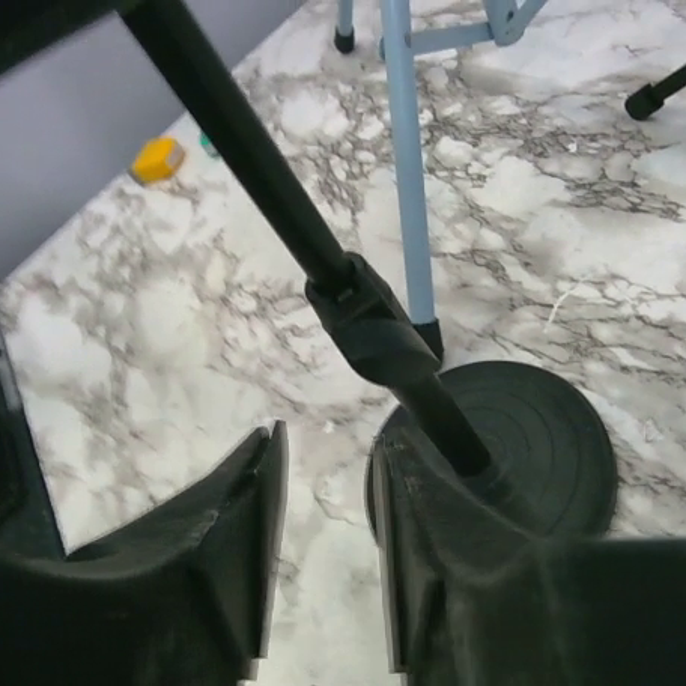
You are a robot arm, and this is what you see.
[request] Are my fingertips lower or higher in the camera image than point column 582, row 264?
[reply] lower
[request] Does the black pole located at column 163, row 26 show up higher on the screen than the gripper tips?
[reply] yes
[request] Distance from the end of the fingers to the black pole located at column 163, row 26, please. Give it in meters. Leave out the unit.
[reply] 0.096
